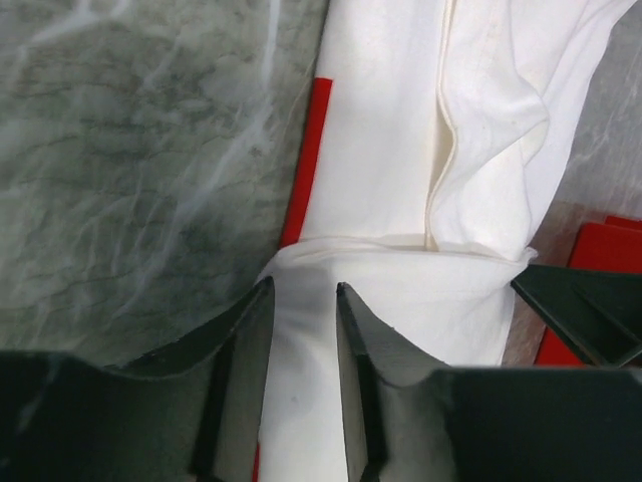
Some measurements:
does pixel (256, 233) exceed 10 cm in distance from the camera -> yes
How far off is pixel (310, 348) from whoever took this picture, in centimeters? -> 16.8
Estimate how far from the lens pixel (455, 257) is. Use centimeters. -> 19.8
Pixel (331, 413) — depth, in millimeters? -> 184
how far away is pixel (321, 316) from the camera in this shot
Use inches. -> 6.6
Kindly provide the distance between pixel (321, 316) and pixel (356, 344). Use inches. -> 3.2
